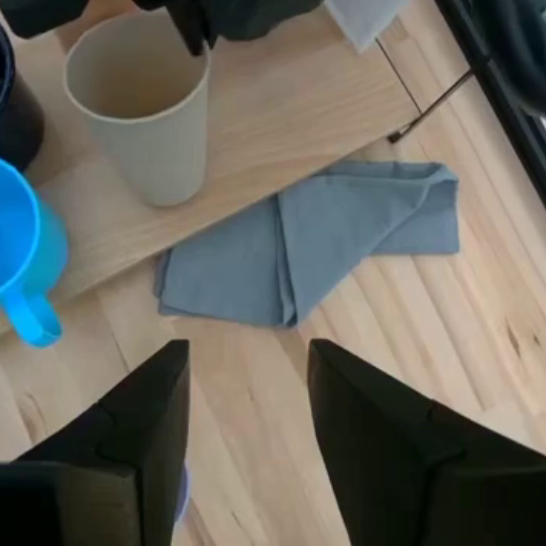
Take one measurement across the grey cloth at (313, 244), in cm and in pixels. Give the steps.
True size ~ 26.6 cm
Edges: (164, 312), (456, 180)
Size in the image = sqrt((456 - 164)**2 + (312 - 180)**2) = 320 px
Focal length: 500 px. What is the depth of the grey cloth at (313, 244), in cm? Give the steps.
Depth = focal length * true size / size in the image = 500 * 26.6 / 320 = 41.6 cm
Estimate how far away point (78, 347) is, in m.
0.41
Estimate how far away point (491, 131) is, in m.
0.44
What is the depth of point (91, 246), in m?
0.37
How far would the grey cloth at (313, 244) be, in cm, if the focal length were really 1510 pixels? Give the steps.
Depth = focal length * true size / size in the image = 1510 * 26.6 / 320 = 125.5 cm
